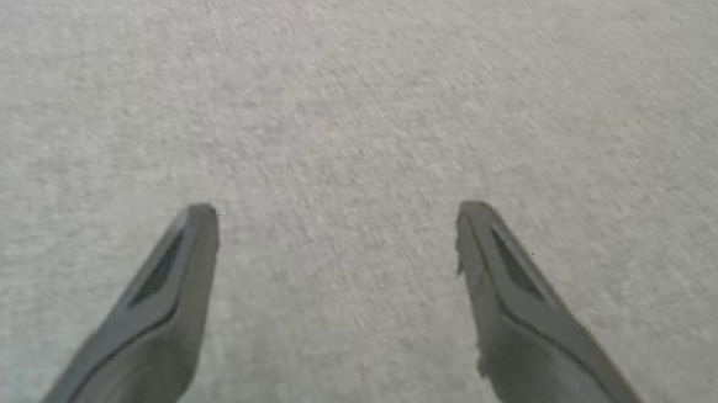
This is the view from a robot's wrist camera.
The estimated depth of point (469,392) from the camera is 112 mm.
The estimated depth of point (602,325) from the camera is 128 mm.
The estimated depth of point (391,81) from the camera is 174 mm.
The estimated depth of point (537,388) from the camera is 76 mm.
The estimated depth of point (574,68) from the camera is 195 mm.
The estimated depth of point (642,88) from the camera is 194 mm.
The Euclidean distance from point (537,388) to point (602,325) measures 59 mm.
